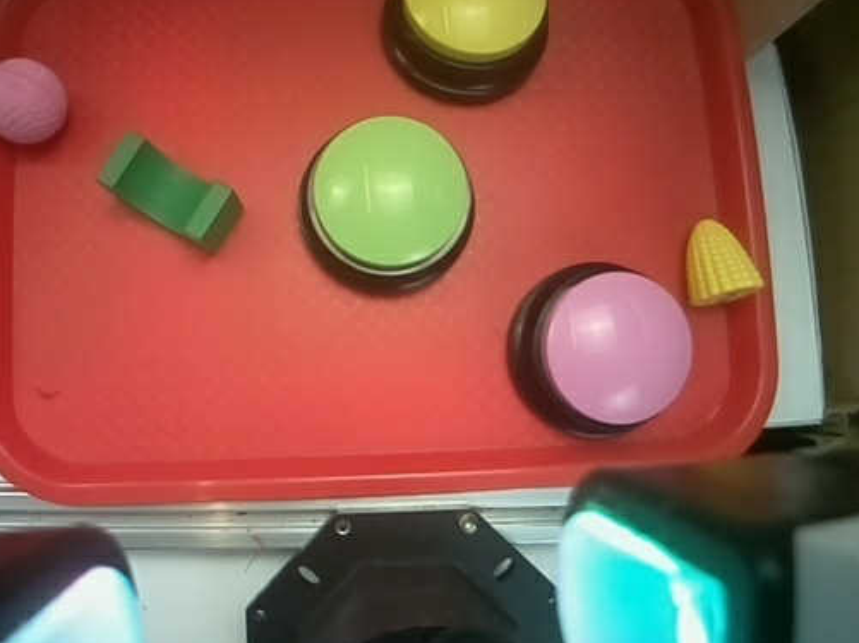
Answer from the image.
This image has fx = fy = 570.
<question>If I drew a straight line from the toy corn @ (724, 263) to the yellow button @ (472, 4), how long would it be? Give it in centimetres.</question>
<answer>17.8</answer>
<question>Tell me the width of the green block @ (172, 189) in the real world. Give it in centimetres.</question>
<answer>3.0</answer>
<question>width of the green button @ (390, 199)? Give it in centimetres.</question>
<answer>7.7</answer>
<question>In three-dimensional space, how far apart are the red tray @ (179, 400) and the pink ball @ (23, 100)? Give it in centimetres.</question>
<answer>16.2</answer>
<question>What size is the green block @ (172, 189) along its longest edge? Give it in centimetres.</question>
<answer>6.4</answer>
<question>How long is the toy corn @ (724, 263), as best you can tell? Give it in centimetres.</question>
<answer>4.2</answer>
